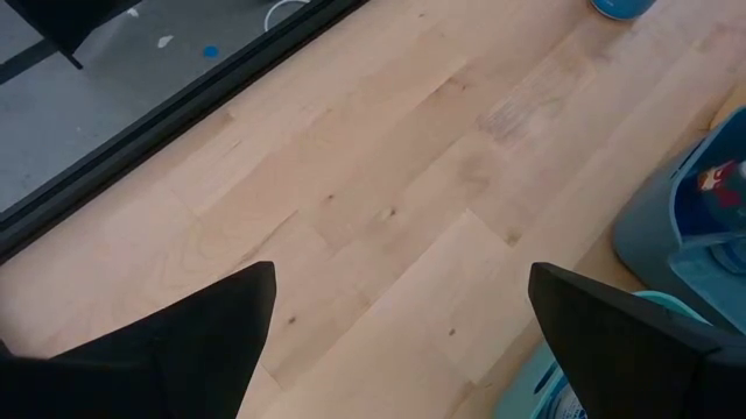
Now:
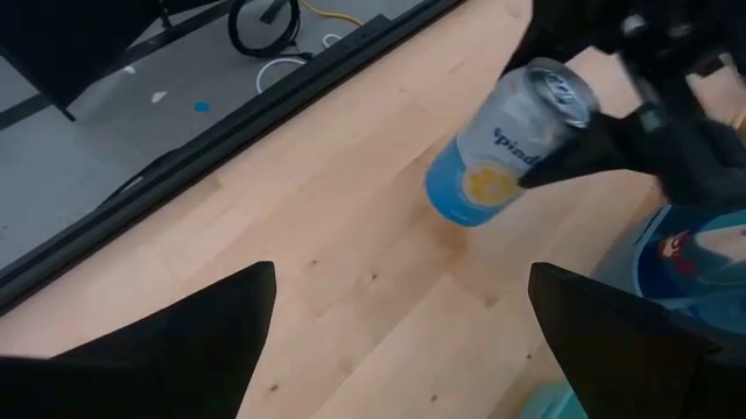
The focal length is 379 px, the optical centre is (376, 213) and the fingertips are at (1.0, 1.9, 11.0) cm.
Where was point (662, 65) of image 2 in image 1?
out of view
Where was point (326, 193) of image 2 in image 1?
[343, 127]
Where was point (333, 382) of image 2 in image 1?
[352, 315]
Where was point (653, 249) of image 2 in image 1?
[691, 182]
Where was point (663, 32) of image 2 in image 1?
out of view
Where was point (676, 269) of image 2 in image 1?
[716, 202]
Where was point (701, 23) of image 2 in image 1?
out of view
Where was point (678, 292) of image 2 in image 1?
[717, 227]
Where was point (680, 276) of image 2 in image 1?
[720, 210]
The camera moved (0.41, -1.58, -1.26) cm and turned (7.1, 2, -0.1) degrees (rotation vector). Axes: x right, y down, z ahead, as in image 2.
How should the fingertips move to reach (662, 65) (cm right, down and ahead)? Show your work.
In image 1: out of view, so can't triangulate
Depth by eye: about 17.1 cm
Right of the camera: about 13.1 cm
Down from the camera: about -6.8 cm
From the fingertips = (right, down, depth) - fingertips = (13.1, -6.8, 17.1) - (1.0, 1.9, 11.0) = (12.1, -8.7, 6.1) cm
If I closed now, would that point be between the fingertips? no
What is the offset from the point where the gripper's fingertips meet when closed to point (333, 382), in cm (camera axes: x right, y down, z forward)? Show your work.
In image 1: (352, 315)
Lens distortion: small, but the shift is too small to rely on once the turn is undone
Depth by eye: about 27.9 cm
Right of the camera: about -3.1 cm
Down from the camera: about 12.6 cm
From the fingertips = (right, down, depth) - fingertips = (-3.1, 12.6, 27.9) - (1.0, 1.9, 11.0) = (-4.1, 10.7, 16.9) cm
If I closed now, would that point be between the fingertips? no
